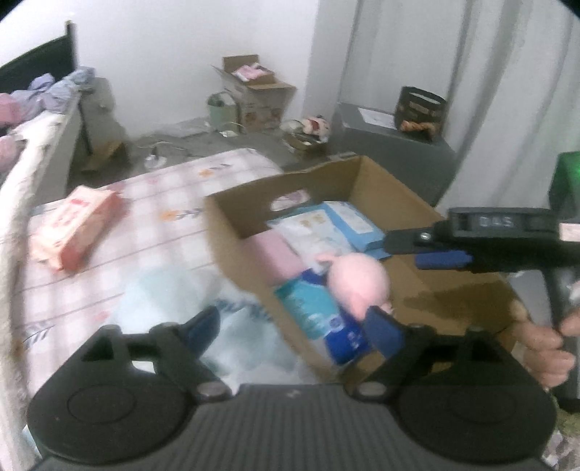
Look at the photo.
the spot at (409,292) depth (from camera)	397 millimetres
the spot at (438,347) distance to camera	82 millimetres
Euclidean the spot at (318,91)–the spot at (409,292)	1474 millimetres
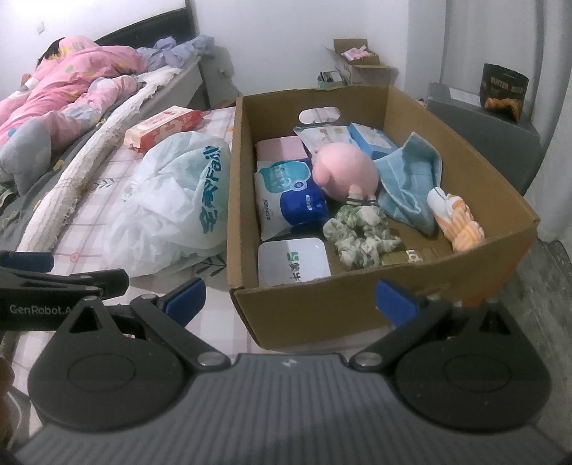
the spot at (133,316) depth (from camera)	72 millimetres
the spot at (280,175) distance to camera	341 millimetres
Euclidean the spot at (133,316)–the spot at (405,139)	463 millimetres
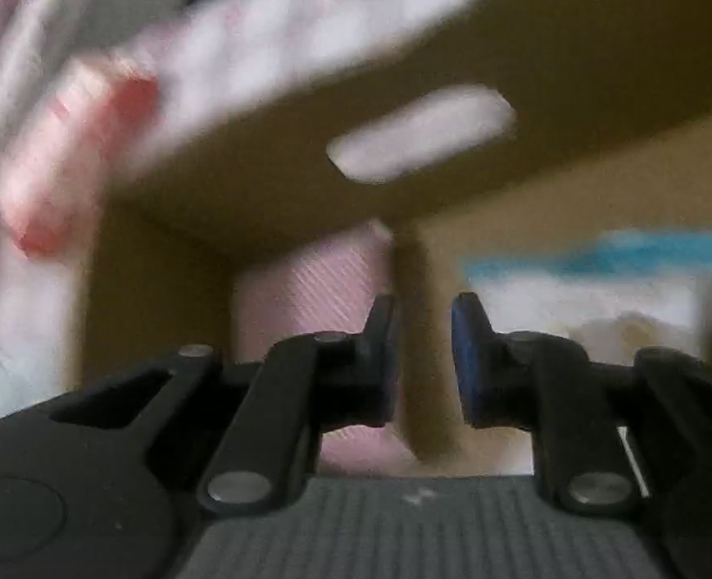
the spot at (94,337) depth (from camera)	246 millimetres
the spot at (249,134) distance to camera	222 millimetres
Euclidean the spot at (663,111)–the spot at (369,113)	115 millimetres
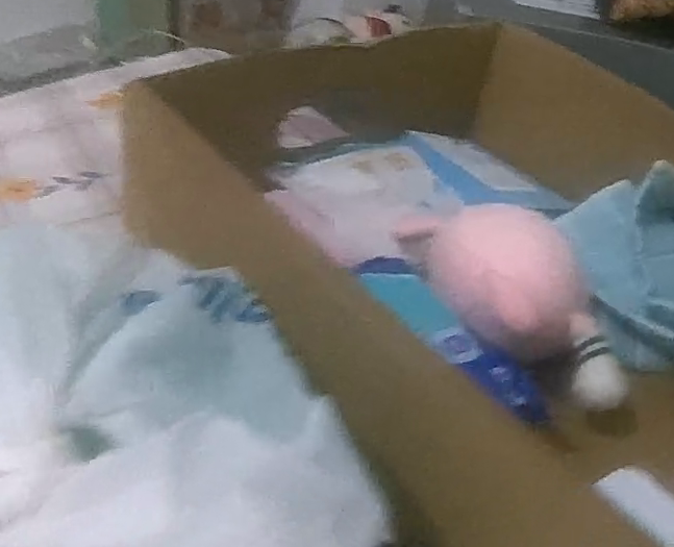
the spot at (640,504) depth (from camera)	266 millimetres
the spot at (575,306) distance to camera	369 millimetres
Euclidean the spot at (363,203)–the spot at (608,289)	151 millimetres
